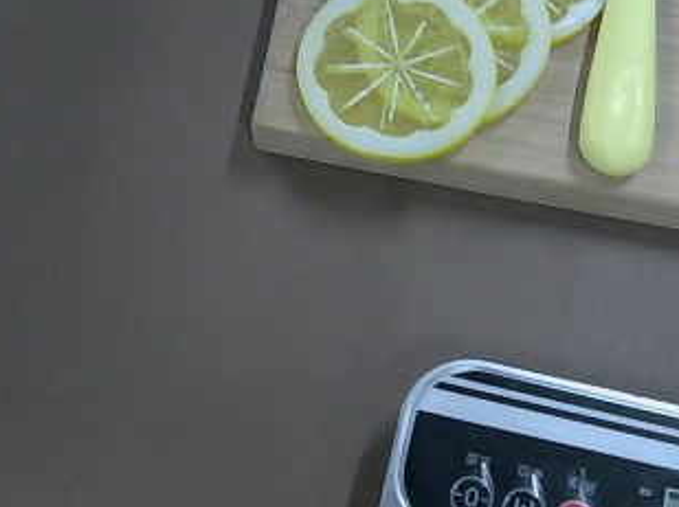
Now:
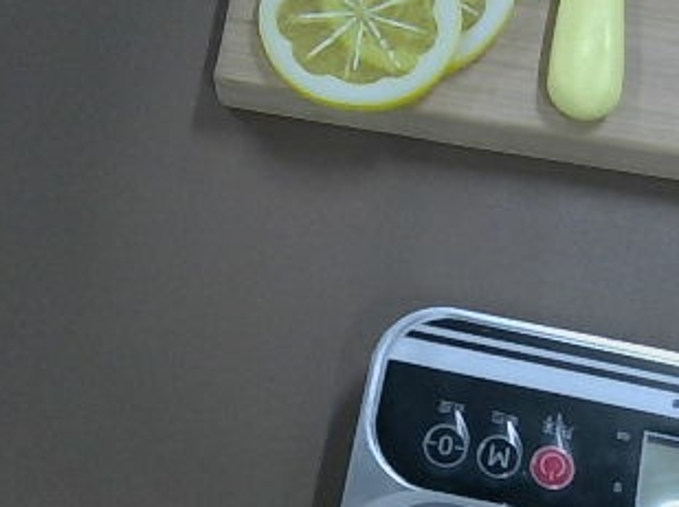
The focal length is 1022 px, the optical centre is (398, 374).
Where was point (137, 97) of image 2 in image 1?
[175, 139]
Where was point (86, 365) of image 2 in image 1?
[121, 405]
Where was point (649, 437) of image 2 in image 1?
[670, 494]
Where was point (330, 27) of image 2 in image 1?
[367, 78]
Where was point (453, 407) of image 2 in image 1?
[480, 459]
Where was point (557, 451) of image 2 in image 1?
[580, 505]
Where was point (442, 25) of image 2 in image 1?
[477, 79]
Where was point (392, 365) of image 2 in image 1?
[420, 416]
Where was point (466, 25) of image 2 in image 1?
[501, 79]
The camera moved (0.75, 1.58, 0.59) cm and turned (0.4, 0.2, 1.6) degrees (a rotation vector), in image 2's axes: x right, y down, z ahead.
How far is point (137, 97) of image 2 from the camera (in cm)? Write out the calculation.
In image 1: (175, 139)
Lens distortion: small
With the camera's turn undone = (175, 139) rotated by (-0.4, -0.2, -1.6) degrees = (165, 153)
Parallax in y = 153 - 97 = 56 px
Pixels from centre = 153 - 374 = -221 px
Depth = (focal length * move down - pixels from centre * move ahead) / parallax = (1022 * 1.58 - (-221) * 0.59) / 56 = (1614.76 - (-130.39)) / 56 = 1745.15 / 56 = 31.2 cm
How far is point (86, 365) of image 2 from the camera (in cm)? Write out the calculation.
In image 1: (121, 405)
Lens distortion: small
With the camera's turn undone = (121, 405) rotated by (-0.4, -0.2, -1.6) degrees = (118, 420)
Parallax in y = 420 - 365 = 55 px
Pixels from centre = 420 - 374 = 46 px
Depth = (focal length * move down - pixels from centre * move ahead) / parallax = (1022 * 1.58 - 46 * 0.59) / 55 = (1614.76 - 27.14) / 55 = 1587.62 / 55 = 28.9 cm
